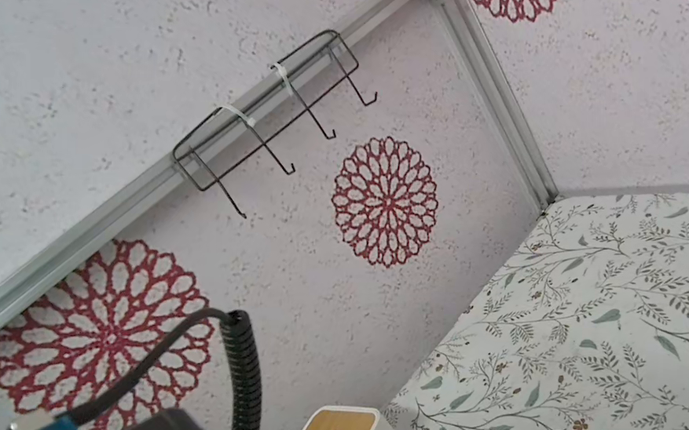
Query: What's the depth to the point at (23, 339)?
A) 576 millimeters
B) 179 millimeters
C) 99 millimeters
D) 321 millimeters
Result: A
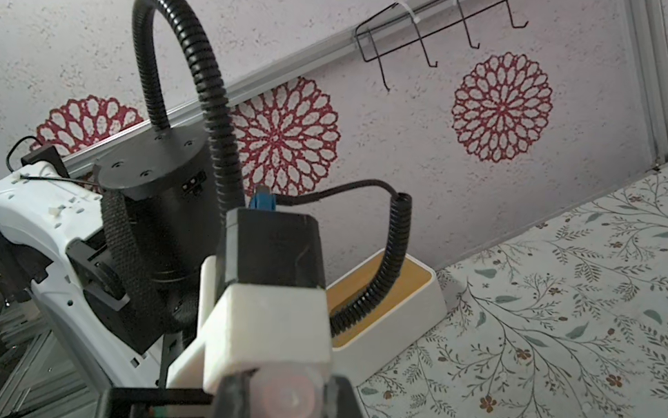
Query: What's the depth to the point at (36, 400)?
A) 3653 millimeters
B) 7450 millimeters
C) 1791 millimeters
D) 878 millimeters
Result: D
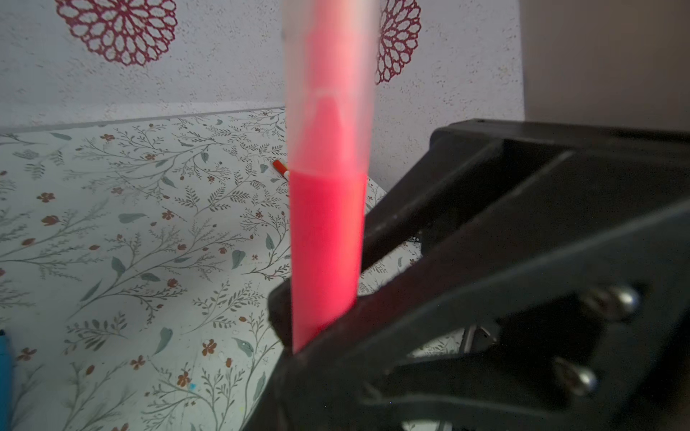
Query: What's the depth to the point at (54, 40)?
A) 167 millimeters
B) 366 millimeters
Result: B
